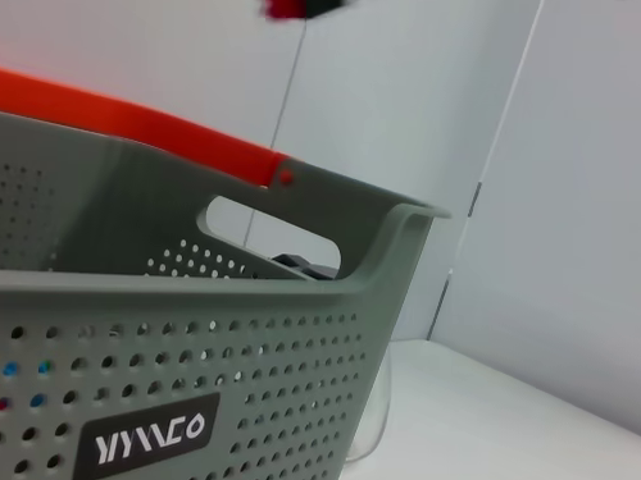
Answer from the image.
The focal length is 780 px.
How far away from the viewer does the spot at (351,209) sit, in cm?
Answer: Looks like 43.5 cm.
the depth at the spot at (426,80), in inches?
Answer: It's about 31.4 in away.
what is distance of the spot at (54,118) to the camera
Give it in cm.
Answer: It's about 48.1 cm away.
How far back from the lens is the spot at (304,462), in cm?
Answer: It's 35.0 cm away.
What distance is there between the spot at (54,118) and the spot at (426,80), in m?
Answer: Roughly 0.424 m.
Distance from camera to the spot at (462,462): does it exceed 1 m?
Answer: No.
